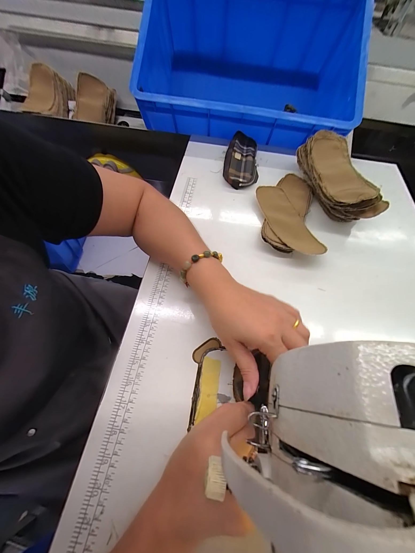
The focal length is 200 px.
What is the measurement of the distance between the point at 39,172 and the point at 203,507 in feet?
1.117

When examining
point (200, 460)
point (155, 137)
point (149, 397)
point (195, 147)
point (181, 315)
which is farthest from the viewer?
point (155, 137)

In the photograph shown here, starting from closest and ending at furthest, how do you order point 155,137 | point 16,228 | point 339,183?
point 16,228
point 339,183
point 155,137

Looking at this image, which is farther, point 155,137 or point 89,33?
point 89,33

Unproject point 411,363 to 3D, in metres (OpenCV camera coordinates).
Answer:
(0.077, 0.033, 0.078)

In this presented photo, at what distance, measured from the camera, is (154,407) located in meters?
0.251

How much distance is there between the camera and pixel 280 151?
1.717ft

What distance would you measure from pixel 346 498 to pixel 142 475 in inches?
9.31

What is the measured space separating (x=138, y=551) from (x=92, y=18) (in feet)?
4.080

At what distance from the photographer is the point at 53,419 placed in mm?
336

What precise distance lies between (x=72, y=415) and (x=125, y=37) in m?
1.056

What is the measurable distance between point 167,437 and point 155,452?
1.8cm

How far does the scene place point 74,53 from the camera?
25.60 inches

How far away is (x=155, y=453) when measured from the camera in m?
0.230

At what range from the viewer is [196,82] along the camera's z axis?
69.3cm

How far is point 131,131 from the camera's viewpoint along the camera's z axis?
540mm

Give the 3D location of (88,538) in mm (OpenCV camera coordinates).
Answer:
(-115, 252, 197)

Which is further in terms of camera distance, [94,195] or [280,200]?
[280,200]

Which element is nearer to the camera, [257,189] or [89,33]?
[257,189]

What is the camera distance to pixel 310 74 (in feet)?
2.152

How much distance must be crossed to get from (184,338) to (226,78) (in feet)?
2.643

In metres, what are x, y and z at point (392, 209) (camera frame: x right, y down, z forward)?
(0.414, -0.150, 0.458)

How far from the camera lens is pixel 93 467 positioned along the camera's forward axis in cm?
22.2
